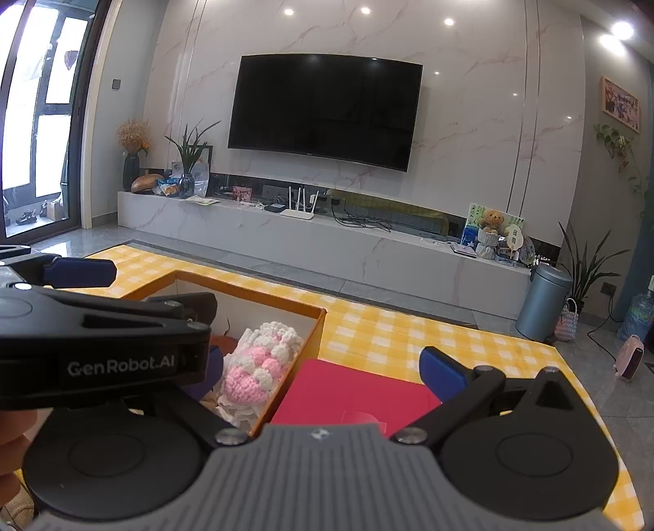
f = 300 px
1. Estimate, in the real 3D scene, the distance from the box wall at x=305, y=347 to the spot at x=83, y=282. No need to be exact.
Approx. 0.2m.
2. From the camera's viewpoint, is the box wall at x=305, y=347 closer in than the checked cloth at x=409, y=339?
Yes.
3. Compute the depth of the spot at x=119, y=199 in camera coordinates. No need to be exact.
Approx. 2.1m.
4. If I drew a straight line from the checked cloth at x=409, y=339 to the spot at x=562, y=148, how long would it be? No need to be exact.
Approx. 1.9m.
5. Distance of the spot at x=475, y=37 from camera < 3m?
Yes.
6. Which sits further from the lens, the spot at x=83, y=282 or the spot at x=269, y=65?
The spot at x=269, y=65.
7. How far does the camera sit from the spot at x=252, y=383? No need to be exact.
Approx. 0.3m.
